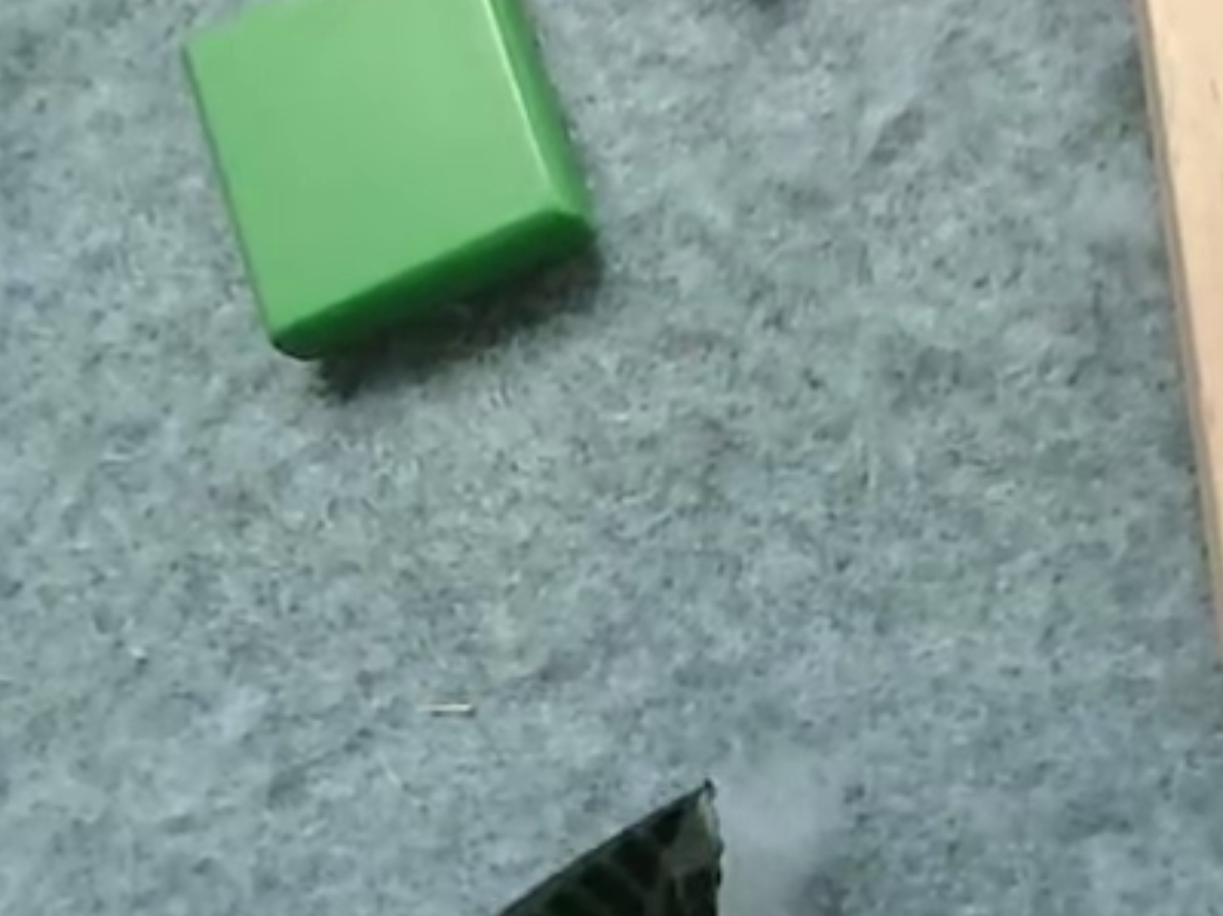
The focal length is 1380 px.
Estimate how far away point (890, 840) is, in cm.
13.4
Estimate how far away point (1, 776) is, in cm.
15.4
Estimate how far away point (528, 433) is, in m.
0.144
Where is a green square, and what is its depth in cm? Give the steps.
Pixel: (381, 136)
Edge pixels: (228, 202), (548, 78)
Apparent span = sqrt((548 - 228)**2 + (202 - 78)**2) = 343 px
True span ~ 3.5 cm
Depth = focal length * true span / apparent span = 1380 * 3.5 / 343 = 14.1 cm
